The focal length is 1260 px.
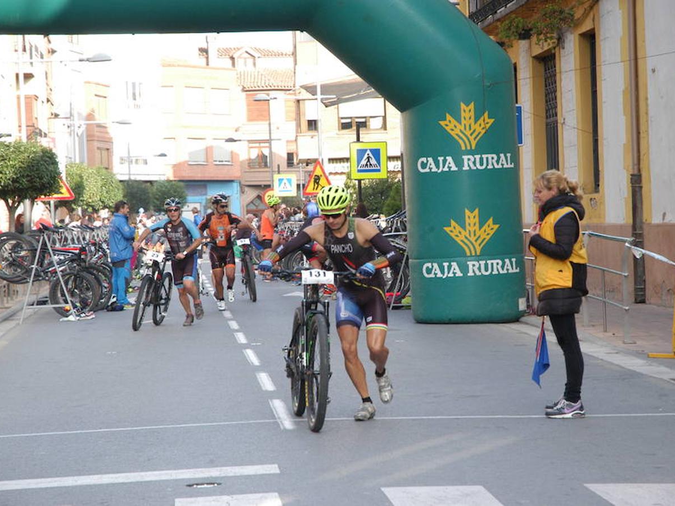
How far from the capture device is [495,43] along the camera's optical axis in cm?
1686

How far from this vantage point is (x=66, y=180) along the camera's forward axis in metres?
50.7

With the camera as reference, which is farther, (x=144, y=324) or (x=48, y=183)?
(x=48, y=183)

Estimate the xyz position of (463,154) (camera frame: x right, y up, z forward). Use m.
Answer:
(1.64, 1.28, 16.36)

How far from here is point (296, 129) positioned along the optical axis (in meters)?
72.6

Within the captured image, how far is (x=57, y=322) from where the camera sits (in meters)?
19.6

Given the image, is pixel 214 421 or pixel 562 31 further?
pixel 562 31

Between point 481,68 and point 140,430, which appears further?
point 481,68

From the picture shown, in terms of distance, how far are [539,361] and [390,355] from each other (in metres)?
3.93

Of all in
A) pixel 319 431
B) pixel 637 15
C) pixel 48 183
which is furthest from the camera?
pixel 48 183

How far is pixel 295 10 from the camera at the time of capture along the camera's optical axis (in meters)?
15.9

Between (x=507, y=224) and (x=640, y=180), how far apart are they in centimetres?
356

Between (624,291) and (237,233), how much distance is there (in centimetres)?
1114

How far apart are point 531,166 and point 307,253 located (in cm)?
1620

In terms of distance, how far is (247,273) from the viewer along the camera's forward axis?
73.0ft

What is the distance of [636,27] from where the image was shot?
63.2 feet

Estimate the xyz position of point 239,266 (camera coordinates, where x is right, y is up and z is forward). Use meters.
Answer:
(-3.01, -0.42, 38.65)

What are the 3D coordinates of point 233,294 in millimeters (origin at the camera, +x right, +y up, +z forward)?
(-1820, -721, 22017)

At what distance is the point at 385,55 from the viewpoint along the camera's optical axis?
52.7 ft

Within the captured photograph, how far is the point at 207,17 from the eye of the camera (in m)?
15.6

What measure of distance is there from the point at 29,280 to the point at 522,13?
10139 millimetres

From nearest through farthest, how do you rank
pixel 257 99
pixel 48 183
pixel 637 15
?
pixel 637 15 < pixel 48 183 < pixel 257 99

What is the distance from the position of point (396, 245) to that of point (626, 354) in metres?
6.91
